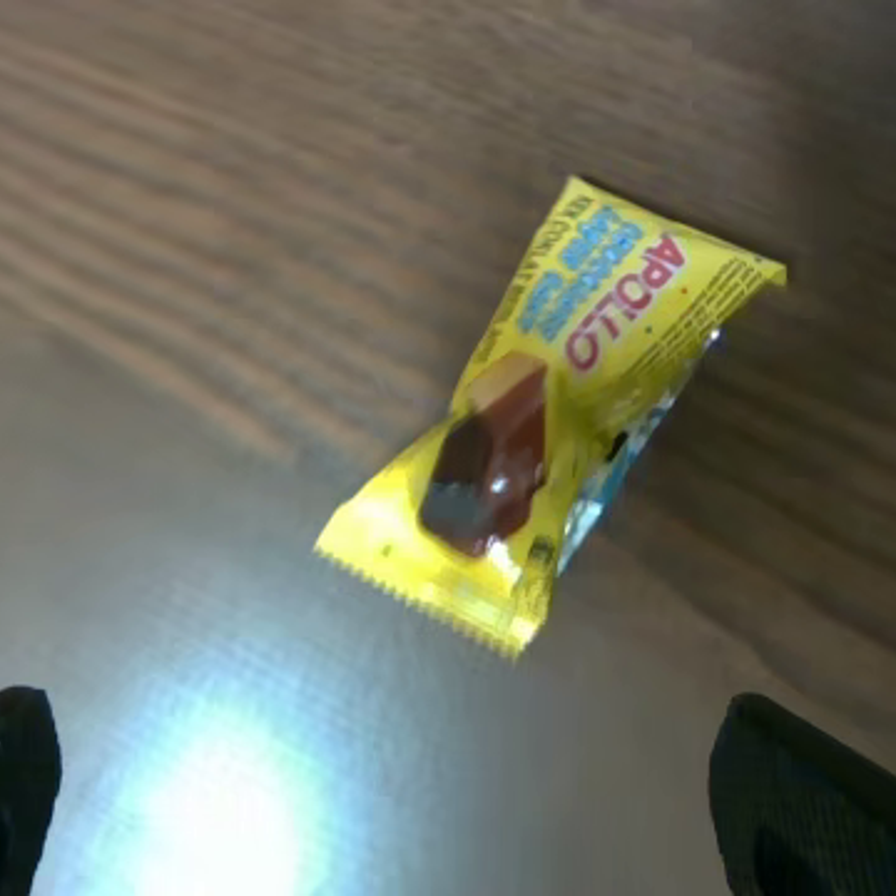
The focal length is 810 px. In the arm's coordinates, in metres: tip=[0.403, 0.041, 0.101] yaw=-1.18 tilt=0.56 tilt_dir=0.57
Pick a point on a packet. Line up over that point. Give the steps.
Packet: at (459, 531)
Where the gripper would land: (425, 621)
Error right in the image ≈ 0.010 m
Error up in the image ≈ 0.023 m
Image right, in the arm's axes = (cos(yaw), sin(yaw)) = (cos(-1.18), sin(-1.18)) = (0.381, -0.925)
Image up, in the arm's axes = (-sin(yaw), cos(yaw)) = (0.925, 0.381)
Move = error right × image right + error up × image up = 0.010 × (0.381, -0.925) + 0.023 × (0.925, 0.381) = (0.025, 0.000) m
New position = tip + move = (0.403, 0.041) + (0.025, 0.000) = (0.428, 0.041) m
Distance to move = √(0.025² + 0.000²) = 0.025 m
Lined up before moving (within 0.02 m)? 0.025 ≥ 0.02, so no
